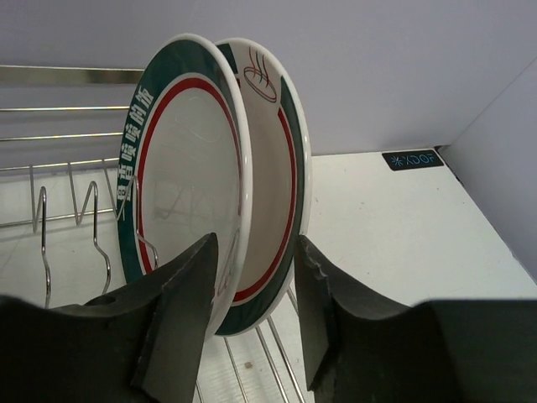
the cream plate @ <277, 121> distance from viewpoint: 0.176 meters
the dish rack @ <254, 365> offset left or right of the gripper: Left by 0.005 meters
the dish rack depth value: 0.273 meters
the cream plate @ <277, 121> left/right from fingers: Right by 0.010 meters
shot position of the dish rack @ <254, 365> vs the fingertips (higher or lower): Lower
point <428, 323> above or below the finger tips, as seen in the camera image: Below
